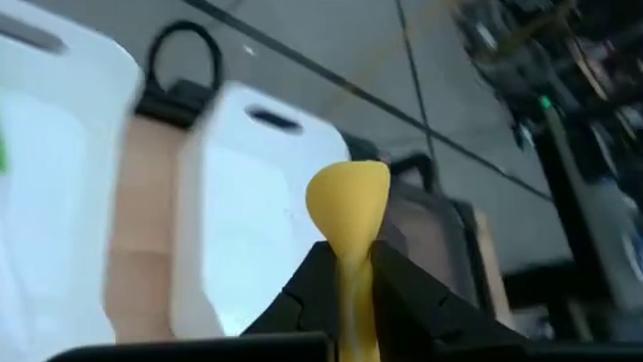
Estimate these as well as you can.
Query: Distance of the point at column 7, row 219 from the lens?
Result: about 23.6 centimeters
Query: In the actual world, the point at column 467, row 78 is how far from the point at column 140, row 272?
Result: about 396.3 centimeters
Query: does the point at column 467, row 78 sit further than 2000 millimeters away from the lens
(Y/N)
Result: Y
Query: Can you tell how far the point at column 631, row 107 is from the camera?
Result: about 88.9 centimeters
